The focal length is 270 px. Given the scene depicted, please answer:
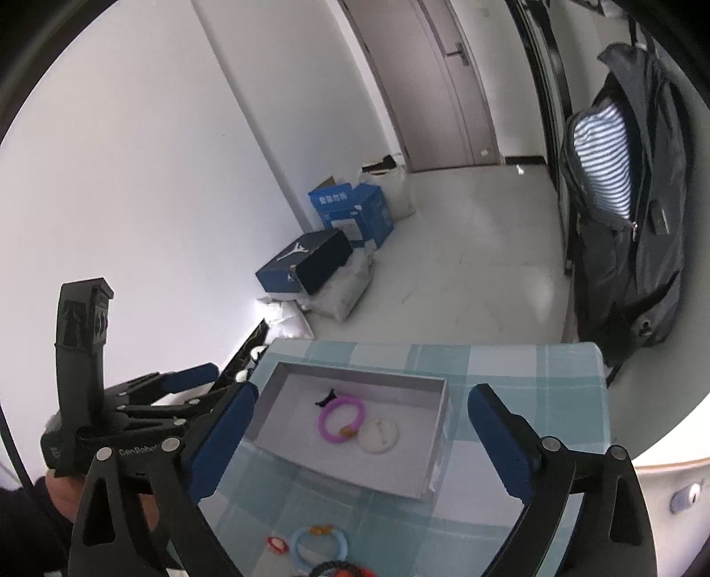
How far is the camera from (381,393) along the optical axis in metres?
0.253

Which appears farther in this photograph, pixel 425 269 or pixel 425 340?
pixel 425 269

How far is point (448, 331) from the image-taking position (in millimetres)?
855

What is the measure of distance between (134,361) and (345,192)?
113.6 cm

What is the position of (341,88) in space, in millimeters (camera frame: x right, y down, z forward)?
(-152, -1539, 1469)

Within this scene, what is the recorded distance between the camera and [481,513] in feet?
0.522

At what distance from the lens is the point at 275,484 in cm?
23.8

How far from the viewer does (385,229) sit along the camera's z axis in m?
1.421

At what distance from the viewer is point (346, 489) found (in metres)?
0.216

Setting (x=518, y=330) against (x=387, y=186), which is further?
(x=387, y=186)

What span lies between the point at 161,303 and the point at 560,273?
145.3cm

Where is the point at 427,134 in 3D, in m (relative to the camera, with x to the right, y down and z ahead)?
(0.542, -1.456, 1.927)

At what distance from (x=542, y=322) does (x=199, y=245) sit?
121.8 centimetres

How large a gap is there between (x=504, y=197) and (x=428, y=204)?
486mm

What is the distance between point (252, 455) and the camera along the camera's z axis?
0.272 metres

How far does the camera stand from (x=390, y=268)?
4.000ft

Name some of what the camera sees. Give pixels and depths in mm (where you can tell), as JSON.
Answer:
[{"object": "blue ring", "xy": [320, 544]}, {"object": "jacket", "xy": [621, 213]}, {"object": "white badge", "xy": [377, 435], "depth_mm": 244}, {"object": "purple ring", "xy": [342, 420]}, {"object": "grey box", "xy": [437, 444], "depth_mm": 180}]
